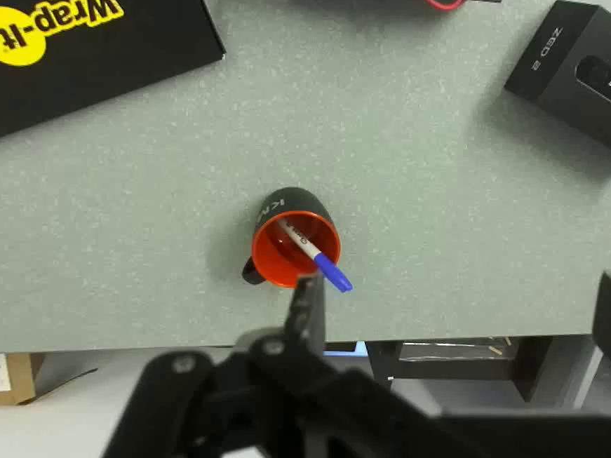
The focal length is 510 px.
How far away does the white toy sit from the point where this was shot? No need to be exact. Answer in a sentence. I can't spot any white toy.
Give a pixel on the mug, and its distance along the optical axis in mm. (295, 199), 530 mm
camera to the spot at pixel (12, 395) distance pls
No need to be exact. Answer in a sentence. It's 901 mm away.
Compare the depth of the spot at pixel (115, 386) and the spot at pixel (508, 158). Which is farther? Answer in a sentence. The spot at pixel (115, 386) lies farther out.
